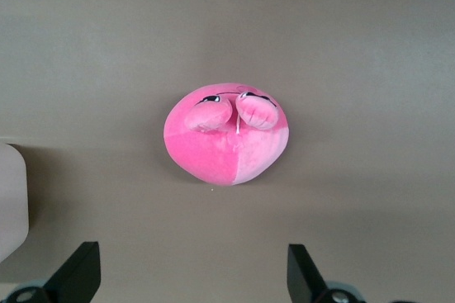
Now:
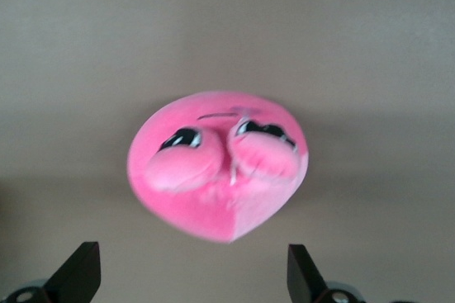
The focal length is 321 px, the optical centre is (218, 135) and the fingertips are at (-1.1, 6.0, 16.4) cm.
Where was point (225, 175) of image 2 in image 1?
[233, 127]
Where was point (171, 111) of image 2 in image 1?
[196, 94]
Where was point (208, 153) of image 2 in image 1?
[225, 105]
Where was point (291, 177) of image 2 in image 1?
[273, 122]
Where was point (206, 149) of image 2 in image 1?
[223, 102]
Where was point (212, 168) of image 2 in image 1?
[227, 113]
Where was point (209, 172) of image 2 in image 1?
[225, 116]
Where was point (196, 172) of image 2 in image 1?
[218, 113]
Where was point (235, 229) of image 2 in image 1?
[238, 167]
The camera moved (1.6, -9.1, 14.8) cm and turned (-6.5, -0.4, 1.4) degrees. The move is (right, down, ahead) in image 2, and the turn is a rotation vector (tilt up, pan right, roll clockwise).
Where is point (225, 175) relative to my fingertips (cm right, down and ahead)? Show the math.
Same point in image 1: (233, 127)
Lens distortion: small
Without the rotation = (233, 127) rotated by (6.5, 0.4, -1.4) degrees = (235, 90)
Shift in y = 90 − 175 = -85 px
Pixels from centre = 90 − 135 = -45 px
Depth = (focal length × move down − pixels from centre × move ahead) ÷ shift = (321 × (-9.1) − (-45) × 14.8) ÷ (-85) = (-2921.1 − (-666)) ÷ (-85) = -2255.1 ÷ (-85) = 26.5 cm
Right of the camera = (x − centre x) × depth ÷ focal length = (225 − 218) × 26.5 ÷ 321 = 0.6 cm
Down from the camera = (y − centre y) × depth ÷ focal length = (175 − 135) × 26.5 ÷ 321 = 3.3 cm
Offset = (right, down, depth) − fingertips = (0.6, 3.3, 26.5) − (-1.1, 6.0, 16.4) = (1.7, -2.7, 10.1) cm
Would the fingertips close on that exact spot? no
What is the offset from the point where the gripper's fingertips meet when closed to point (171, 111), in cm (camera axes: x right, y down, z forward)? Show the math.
Same point in image 1: (196, 94)
Lens distortion: small
Without the rotation = (196, 94) rotated by (6.5, 0.4, -1.4) degrees = (196, 57)
Shift in y = 57 − 111 = -54 px
Pixels from centre = 57 − 135 = -78 px
Depth = (focal length × move down − pixels from centre × move ahead) ÷ shift = (321 × (-9.1) − (-78) × 14.8) ÷ (-54) = (-2921.1 − (-1154.4)) ÷ (-54) = -1766.7 ÷ (-54) = 32.7 cm
Right of the camera = (x − centre x) × depth ÷ focal length = (171 − 218) × 32.7 ÷ 321 = -4.8 cm
Down from the camera = (y − centre y) × depth ÷ focal length = (111 − 135) × 32.7 ÷ 321 = -2.4 cm
Offset = (right, down, depth) − fingertips = (-4.8, -2.4, 32.7) − (-1.1, 6.0, 16.4) = (-3.7, -8.4, 16.3) cm
Would the fingertips close on that exact spot? no
